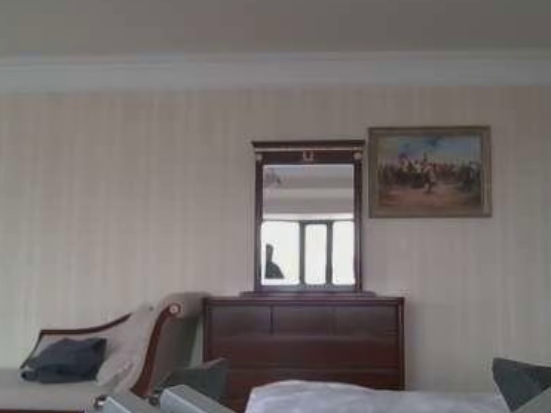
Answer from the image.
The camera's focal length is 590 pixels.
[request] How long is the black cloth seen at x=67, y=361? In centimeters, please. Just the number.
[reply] 47.1
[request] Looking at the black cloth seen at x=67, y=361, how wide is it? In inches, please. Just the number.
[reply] 10.2
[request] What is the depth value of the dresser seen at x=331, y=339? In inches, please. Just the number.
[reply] 131.8
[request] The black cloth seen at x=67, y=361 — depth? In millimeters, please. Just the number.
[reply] 3299
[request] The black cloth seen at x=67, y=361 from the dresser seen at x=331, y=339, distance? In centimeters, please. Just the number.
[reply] 150.3
